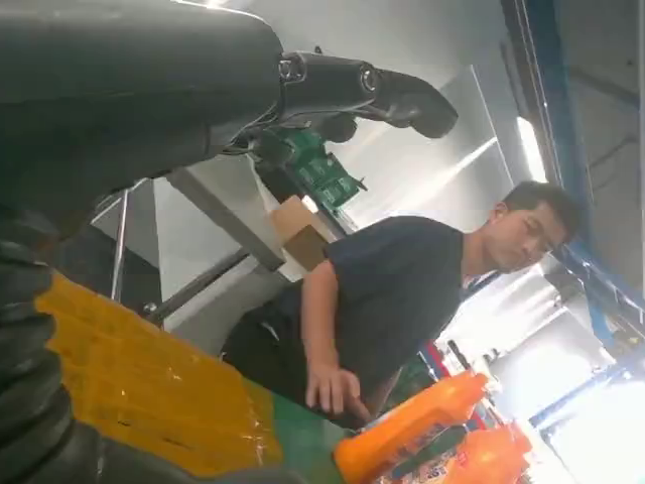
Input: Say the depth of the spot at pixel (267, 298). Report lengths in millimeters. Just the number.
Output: 1221
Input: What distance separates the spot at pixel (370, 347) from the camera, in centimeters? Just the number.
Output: 105.8
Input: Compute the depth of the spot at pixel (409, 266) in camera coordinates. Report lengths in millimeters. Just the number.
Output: 1041
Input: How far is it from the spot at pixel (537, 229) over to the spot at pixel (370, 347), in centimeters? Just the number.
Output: 49.4
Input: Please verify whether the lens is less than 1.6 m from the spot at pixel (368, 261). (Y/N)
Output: Y.
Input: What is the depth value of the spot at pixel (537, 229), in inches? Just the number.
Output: 38.9
